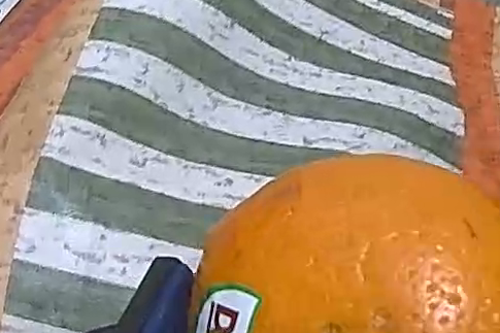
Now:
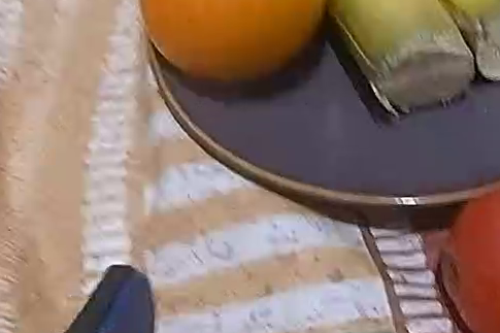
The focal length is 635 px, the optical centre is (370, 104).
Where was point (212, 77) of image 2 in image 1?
out of view
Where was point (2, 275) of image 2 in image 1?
out of view
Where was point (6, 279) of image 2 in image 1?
out of view
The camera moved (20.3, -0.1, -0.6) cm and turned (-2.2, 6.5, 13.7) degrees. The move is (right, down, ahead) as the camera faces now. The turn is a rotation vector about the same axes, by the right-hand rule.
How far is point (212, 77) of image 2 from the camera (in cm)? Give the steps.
Same point in image 1: out of view, so can't triangulate
Depth by eye ≈ 21.2 cm
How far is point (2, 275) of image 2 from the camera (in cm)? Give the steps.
Same point in image 1: out of view, so can't triangulate
Depth by eye ≈ 17.7 cm
